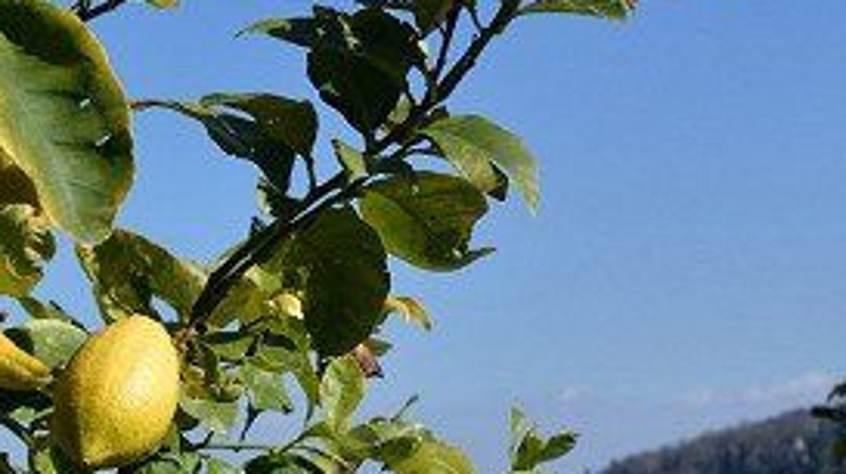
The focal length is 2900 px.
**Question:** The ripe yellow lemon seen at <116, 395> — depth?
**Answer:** Close to 1.52 meters.

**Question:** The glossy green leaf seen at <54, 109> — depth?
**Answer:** Close to 1.34 meters.

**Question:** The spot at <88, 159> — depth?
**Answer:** Close to 1.34 meters.

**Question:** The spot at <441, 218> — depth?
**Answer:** Close to 1.67 meters.

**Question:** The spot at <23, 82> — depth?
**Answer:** Close to 1.35 meters.

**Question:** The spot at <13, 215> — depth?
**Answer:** Close to 1.73 meters.

